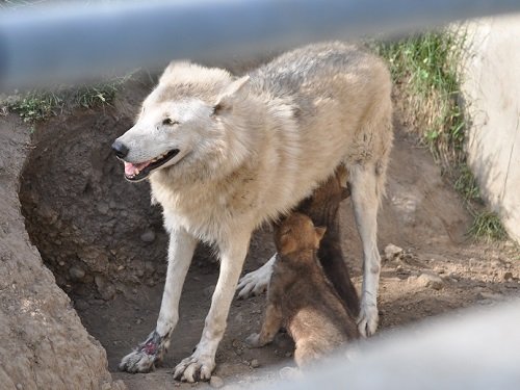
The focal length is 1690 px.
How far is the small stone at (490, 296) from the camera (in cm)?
1282.8
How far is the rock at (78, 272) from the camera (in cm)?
1253.9
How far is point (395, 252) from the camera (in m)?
13.85
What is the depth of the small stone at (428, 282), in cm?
1261.7
